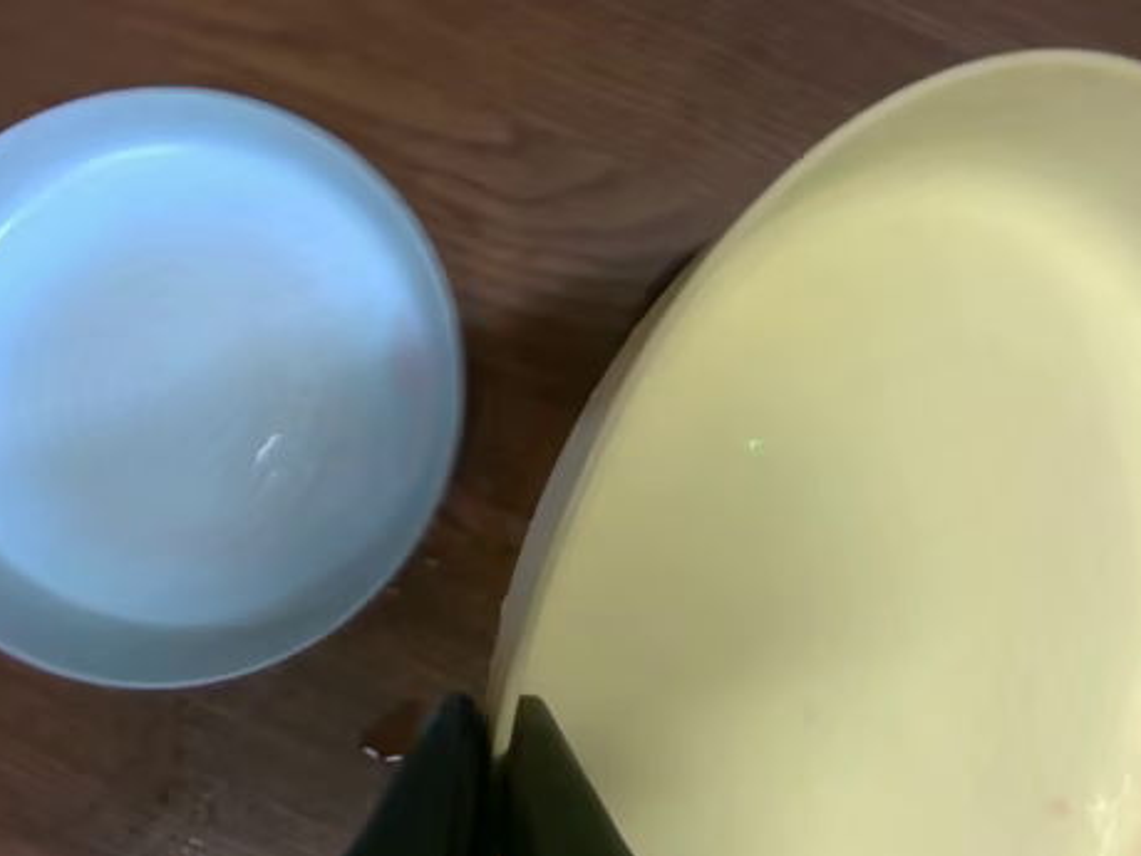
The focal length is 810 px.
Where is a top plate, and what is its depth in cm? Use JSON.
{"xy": [157, 361], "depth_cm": 26.5}
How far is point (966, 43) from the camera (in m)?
0.285
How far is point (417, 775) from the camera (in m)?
0.072
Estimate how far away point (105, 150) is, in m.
0.259
